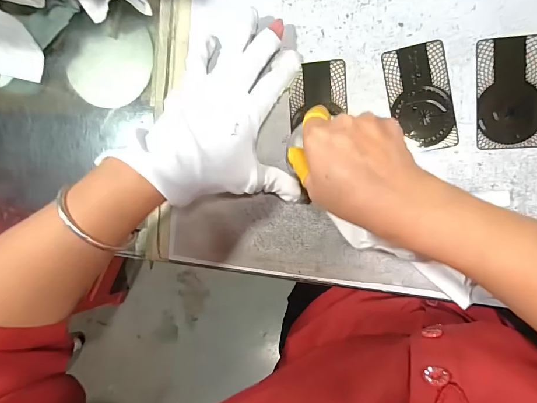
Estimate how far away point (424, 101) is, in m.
0.263
